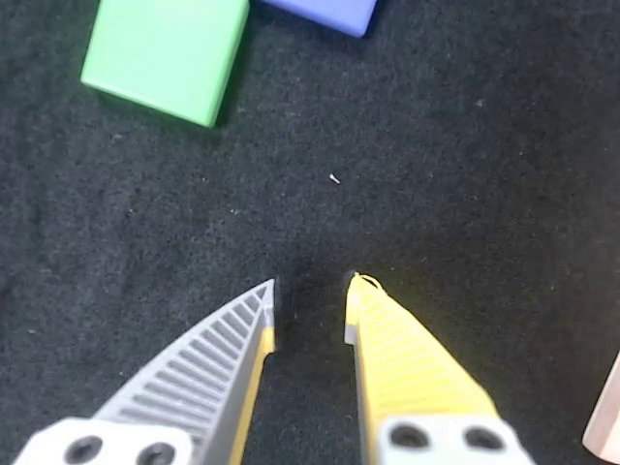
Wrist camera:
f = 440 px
Q: What's the range from the camera to the green square at (166,58)? Measure in centimetres.
A: 12 cm
Q: Looking at this photo, what's the depth of pixel (26,172)? Measure in centimetres.
A: 13 cm
Q: So how far away from us is pixel (611,163) in this picture? Measure in centimetres.
A: 14 cm
Q: Camera-to-pixel (83,317) range? Measure in centimetres.
A: 13 cm
